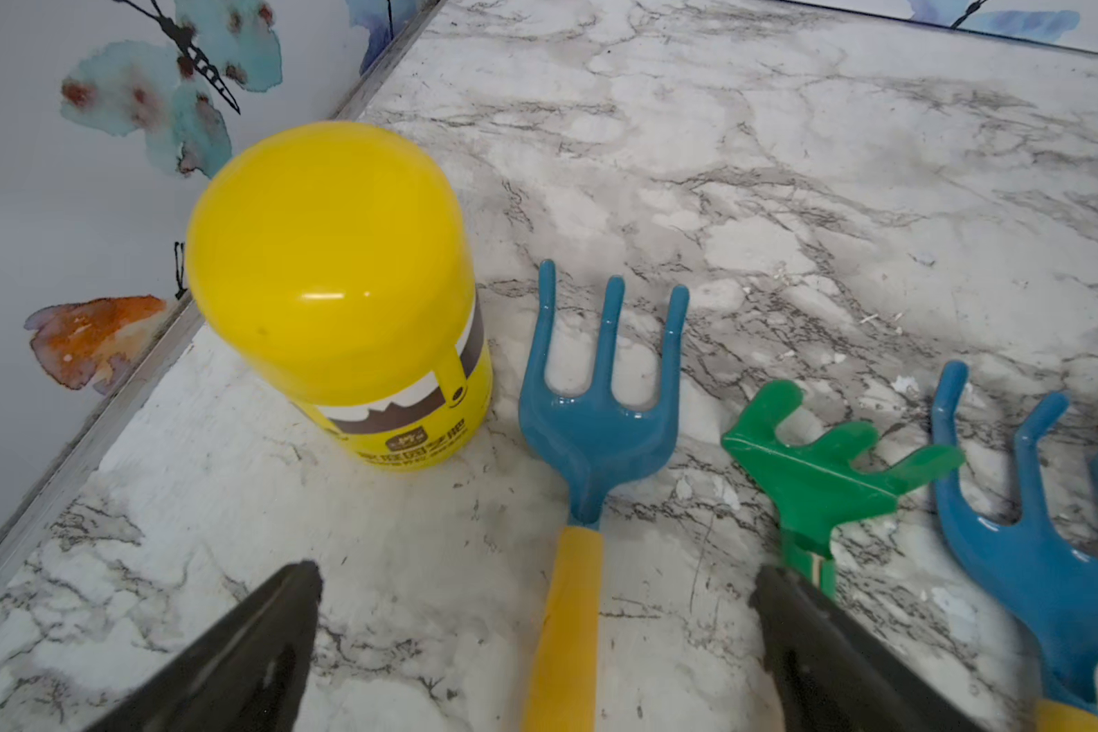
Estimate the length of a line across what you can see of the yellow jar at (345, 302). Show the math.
Actual span ≈ 6.8 cm
Opposite edges: (270, 382), (452, 191)
Span in the image = √((452 - 270)² + (382 - 191)²) = 264 px
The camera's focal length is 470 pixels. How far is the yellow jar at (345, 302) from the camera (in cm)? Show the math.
Distance from the camera = focal length × actual span / span in the image = 470 × 6.8 / 264 = 12.1 cm
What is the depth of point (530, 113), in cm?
31.8
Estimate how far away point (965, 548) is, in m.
0.181
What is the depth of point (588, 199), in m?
0.279
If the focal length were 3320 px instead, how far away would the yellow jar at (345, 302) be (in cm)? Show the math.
Distance from the camera = focal length × actual span / span in the image = 3320 × 6.8 / 264 = 85.5 cm
